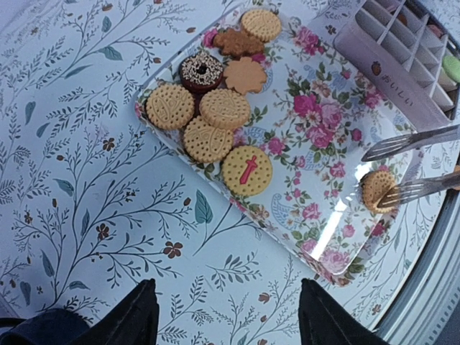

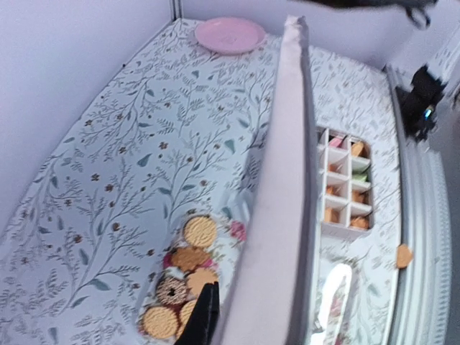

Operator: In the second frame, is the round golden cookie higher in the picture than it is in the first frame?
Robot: no
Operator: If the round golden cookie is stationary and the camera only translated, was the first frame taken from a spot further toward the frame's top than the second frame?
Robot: no
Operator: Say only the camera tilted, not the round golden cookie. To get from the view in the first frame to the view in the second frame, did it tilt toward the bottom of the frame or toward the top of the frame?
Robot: toward the top of the frame
